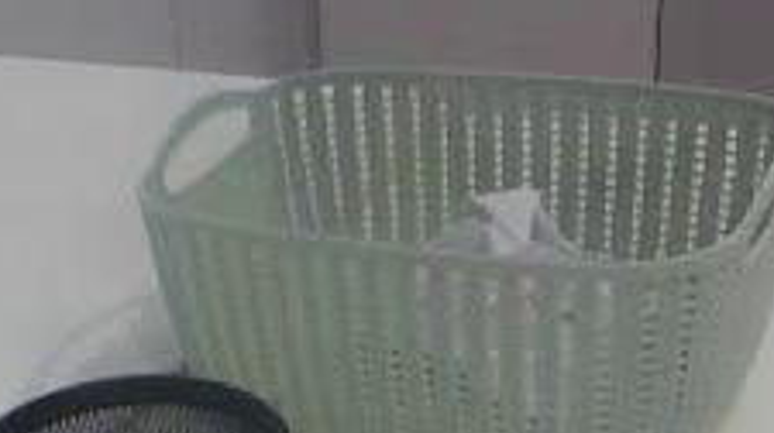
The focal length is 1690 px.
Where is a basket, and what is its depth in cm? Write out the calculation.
Location: (576, 372)
Opposite edges: (154, 251), (767, 306)
Apparent span = √((767 - 154)² + (306 - 251)²) = 615 px
True span ≈ 20.3 cm
Distance = focal length · true span / apparent span = 1690 · 20.3 / 615 = 55.8 cm
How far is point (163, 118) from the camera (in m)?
0.924
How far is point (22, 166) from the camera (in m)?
0.879
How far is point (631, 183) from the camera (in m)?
0.634
